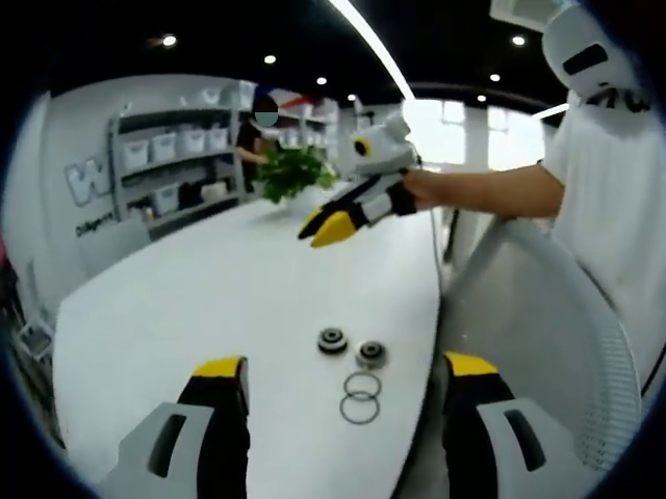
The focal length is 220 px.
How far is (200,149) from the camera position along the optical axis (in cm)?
176.1

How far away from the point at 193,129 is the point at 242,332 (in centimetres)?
279.8

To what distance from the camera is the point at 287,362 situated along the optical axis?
0.903 ft

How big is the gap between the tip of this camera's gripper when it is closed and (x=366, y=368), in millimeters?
173

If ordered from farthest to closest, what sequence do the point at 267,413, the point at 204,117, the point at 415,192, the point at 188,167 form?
the point at 188,167
the point at 204,117
the point at 415,192
the point at 267,413

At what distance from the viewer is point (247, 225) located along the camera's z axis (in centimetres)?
88.7

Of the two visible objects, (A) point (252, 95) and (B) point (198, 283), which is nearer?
(B) point (198, 283)

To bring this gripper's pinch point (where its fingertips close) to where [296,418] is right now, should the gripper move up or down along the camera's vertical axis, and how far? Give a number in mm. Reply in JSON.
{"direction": "down", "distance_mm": 124}

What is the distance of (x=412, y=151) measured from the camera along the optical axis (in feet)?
0.833

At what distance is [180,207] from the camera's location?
191.7cm

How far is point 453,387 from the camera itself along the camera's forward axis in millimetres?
74

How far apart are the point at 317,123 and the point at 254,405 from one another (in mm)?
4437

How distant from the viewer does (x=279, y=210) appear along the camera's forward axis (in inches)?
42.19

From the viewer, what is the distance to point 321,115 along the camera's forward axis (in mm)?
3700

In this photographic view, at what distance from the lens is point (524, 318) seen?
0.603 ft

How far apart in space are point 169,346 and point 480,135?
556.9 cm

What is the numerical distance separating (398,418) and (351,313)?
198 millimetres

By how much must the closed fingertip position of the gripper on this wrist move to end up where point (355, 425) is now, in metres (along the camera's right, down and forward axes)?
(0.013, 0.125, 0.073)

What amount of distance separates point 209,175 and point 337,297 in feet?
9.438

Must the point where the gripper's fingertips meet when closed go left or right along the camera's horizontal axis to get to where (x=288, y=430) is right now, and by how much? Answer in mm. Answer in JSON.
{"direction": "left", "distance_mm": 59}

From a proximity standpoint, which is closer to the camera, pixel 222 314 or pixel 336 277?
pixel 222 314

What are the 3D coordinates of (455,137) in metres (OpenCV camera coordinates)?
(2.561, -2.638, 3.939)

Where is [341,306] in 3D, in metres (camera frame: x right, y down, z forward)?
(0.003, 0.088, 0.384)

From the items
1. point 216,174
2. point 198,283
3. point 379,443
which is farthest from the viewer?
point 216,174

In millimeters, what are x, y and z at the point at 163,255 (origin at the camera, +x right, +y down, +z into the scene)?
(-672, -4, 653)

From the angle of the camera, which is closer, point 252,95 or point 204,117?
point 204,117

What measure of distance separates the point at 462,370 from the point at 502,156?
215.33 inches
